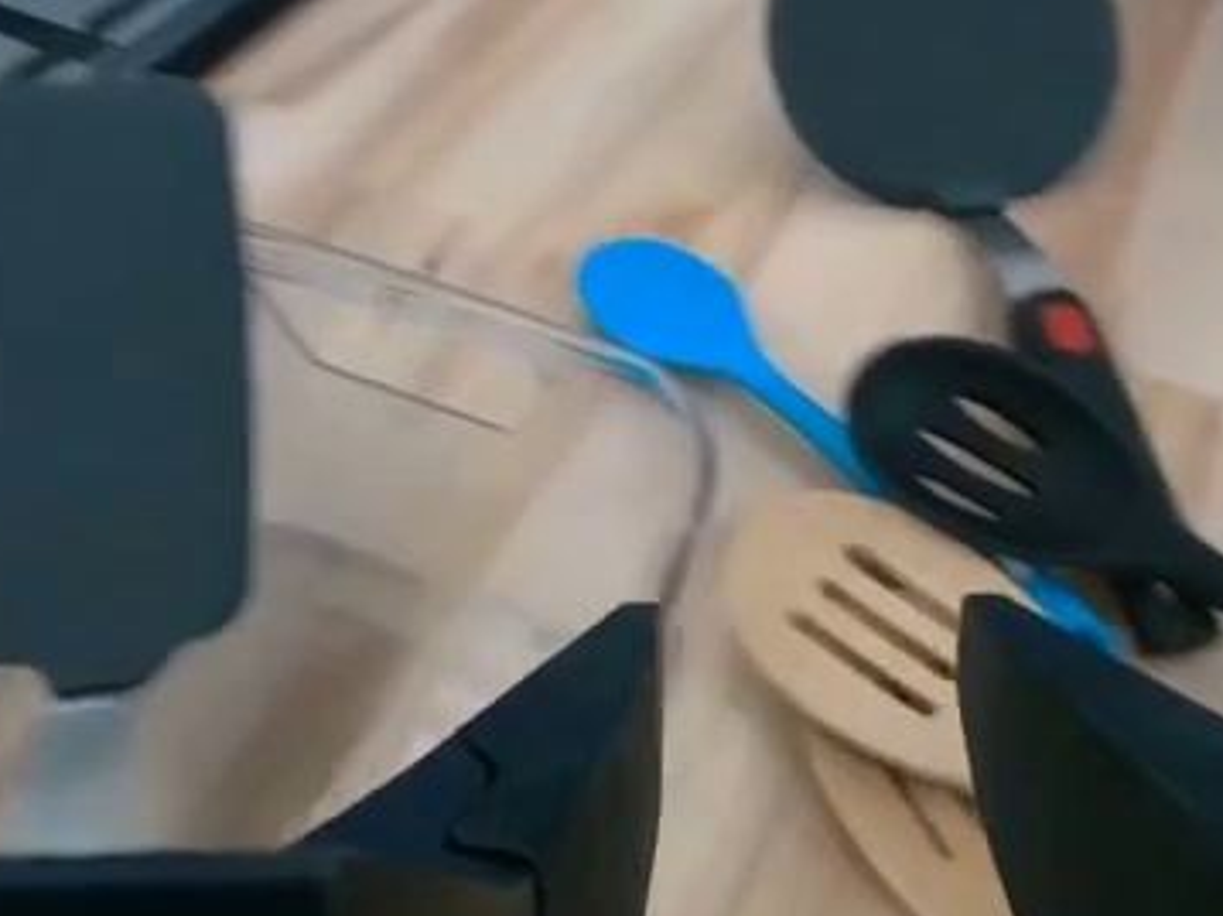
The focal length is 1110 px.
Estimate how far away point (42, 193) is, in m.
0.223
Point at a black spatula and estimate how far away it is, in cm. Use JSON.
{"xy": [49, 271], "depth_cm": 22.3}
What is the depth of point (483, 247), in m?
0.385
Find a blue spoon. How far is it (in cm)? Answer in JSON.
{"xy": [664, 305], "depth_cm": 34.8}
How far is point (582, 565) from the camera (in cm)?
30.7
